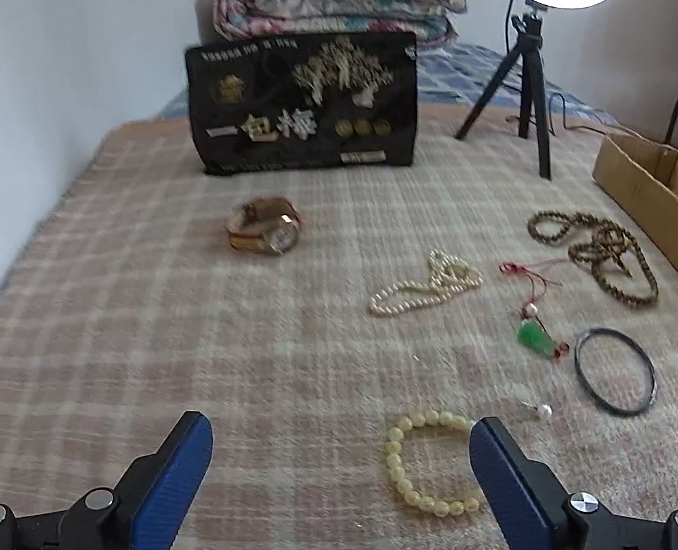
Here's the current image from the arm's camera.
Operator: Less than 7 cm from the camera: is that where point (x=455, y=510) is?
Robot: no
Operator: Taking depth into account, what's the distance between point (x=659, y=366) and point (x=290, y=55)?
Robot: The distance is about 41.9 cm.
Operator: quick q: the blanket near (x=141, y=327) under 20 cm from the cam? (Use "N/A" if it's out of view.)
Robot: no
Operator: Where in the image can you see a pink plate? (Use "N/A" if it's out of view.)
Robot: N/A
